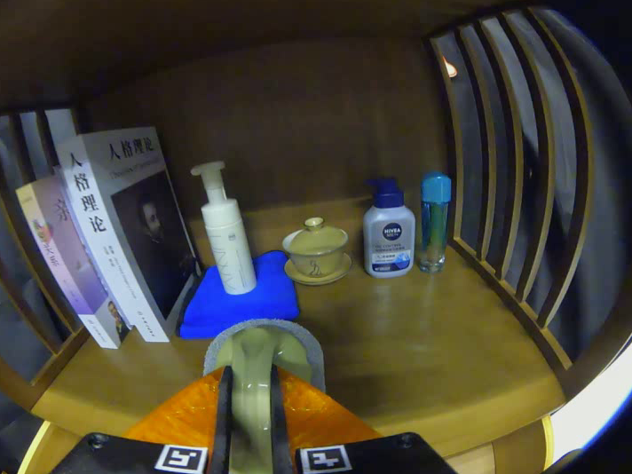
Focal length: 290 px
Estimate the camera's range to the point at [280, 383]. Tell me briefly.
The point at [280, 383] appears at a camera distance of 4.4in.
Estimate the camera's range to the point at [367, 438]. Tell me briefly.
The point at [367, 438] appears at a camera distance of 2.9in.
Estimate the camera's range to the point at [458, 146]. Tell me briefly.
The point at [458, 146] appears at a camera distance of 13.4in.
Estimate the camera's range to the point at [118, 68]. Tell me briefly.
The point at [118, 68] appears at a camera distance of 9.0in.
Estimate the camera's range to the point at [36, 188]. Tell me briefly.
The point at [36, 188] appears at a camera distance of 6.9in.
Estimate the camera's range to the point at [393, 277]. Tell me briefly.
The point at [393, 277] appears at a camera distance of 14.7in.
